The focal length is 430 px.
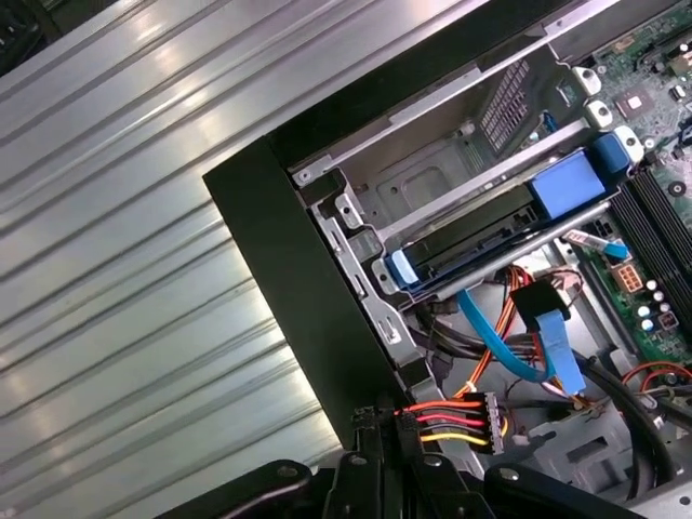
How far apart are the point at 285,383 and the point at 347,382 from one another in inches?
7.64

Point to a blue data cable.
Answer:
[501, 346]

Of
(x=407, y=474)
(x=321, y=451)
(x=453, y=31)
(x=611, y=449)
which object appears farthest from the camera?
(x=321, y=451)

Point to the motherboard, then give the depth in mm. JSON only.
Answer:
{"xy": [659, 216], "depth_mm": 310}

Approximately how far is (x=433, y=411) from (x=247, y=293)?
0.236m

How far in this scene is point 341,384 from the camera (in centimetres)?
18.6

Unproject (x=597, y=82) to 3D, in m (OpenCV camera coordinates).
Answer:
(0.112, -0.081, 0.188)

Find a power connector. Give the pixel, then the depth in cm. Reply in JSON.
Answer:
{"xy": [467, 422], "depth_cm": 17.4}

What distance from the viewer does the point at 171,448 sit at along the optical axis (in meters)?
0.375

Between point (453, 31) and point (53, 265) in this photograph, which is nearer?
point (453, 31)

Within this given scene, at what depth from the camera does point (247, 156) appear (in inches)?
7.63

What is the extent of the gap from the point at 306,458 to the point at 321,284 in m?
0.232

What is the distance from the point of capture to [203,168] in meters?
0.382

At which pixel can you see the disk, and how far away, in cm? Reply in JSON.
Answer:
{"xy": [476, 235], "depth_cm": 19.9}

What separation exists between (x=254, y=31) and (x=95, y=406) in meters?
0.367

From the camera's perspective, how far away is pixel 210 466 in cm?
37.0

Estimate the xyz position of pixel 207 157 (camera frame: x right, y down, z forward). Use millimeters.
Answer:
(-124, -96, 382)

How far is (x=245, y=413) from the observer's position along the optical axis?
36.9cm

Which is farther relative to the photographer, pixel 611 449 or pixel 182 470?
pixel 182 470

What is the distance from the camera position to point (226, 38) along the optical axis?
0.382 m

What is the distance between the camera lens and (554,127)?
0.743ft
